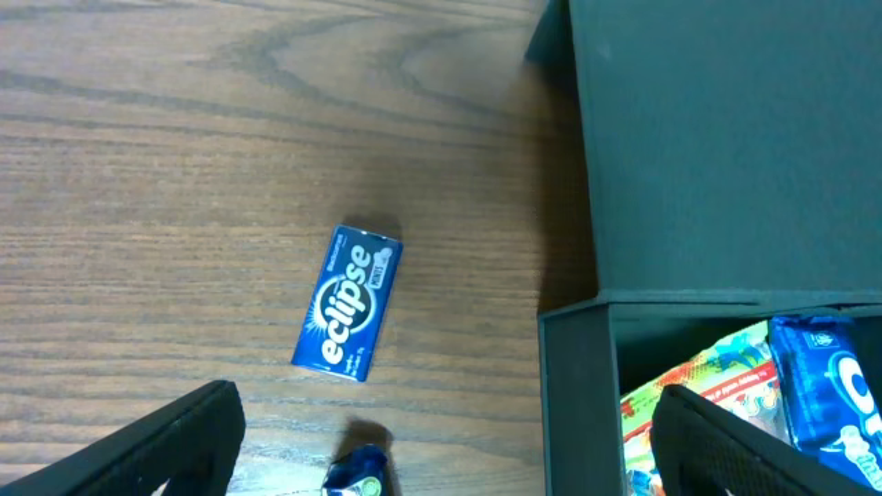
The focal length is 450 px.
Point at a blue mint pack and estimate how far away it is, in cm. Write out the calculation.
Pixel: (353, 287)
Endpoints: (328, 372), (367, 233)
Apparent span = √((367 - 328)² + (372 - 233)²) = 144 px
True span ≈ 7.5 cm
Depth = focal length · true span / apparent span = 450 · 7.5 / 144 = 23.4 cm
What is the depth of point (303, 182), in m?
0.269
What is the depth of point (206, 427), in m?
0.082
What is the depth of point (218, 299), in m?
0.248
